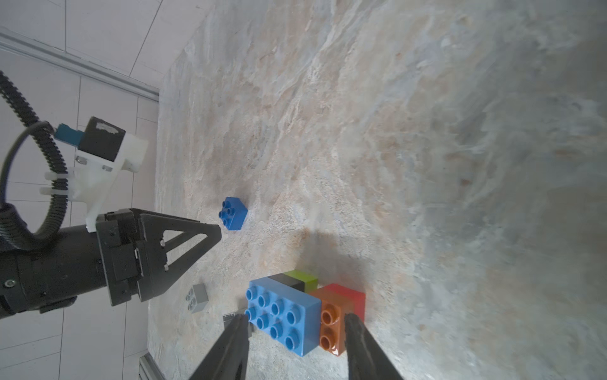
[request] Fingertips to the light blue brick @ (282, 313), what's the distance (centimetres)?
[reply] Roughly 6.9 cm.
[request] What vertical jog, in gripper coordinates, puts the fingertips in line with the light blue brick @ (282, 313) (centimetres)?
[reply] Down 5.2 cm.
